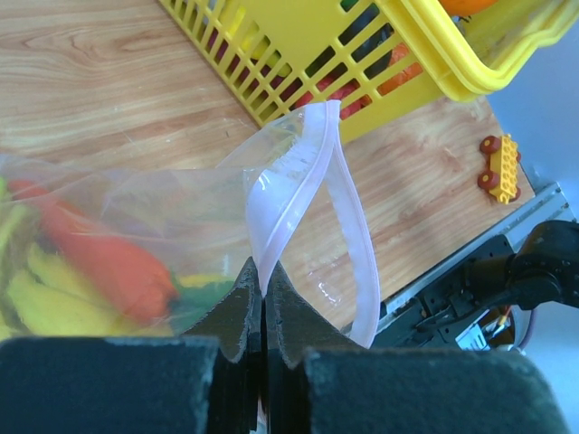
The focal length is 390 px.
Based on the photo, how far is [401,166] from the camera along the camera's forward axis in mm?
528

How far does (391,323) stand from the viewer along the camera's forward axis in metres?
0.456

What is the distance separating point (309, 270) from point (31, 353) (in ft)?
1.299

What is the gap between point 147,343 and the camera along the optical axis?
0.111 feet

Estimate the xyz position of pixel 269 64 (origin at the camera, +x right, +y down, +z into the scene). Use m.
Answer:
(-0.019, -0.137, 0.351)

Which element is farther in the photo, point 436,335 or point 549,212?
point 549,212

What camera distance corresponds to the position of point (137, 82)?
38.0cm

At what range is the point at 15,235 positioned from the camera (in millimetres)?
307

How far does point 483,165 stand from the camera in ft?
2.024

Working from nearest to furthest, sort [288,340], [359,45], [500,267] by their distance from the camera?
[288,340] → [359,45] → [500,267]

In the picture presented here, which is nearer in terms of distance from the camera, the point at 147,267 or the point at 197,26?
the point at 147,267

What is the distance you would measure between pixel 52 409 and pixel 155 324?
31.0 centimetres

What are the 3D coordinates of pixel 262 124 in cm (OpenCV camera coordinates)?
(-2.9, -9.9, 41.8)

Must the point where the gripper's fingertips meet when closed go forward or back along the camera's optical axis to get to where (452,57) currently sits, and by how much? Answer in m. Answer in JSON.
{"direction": "forward", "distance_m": 0.078}

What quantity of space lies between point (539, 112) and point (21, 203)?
2.499 ft

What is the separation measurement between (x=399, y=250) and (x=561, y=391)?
331 millimetres

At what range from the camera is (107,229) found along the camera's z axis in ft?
1.117

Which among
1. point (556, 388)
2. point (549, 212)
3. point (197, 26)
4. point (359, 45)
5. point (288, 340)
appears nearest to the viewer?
point (288, 340)

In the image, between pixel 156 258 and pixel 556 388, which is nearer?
pixel 156 258

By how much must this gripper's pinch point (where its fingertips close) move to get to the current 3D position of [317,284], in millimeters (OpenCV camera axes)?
(40, 54, 274)

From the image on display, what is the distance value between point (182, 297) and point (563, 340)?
578 mm

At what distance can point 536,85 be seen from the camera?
0.668 m

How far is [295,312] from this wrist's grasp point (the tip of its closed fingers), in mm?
56

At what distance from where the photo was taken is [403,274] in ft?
1.583

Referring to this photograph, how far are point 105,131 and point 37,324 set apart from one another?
0.579 ft

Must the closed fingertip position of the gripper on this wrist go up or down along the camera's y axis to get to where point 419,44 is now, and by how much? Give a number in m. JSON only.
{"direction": "up", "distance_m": 0.121}

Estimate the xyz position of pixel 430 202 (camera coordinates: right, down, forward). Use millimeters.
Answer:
(188, -20, 537)
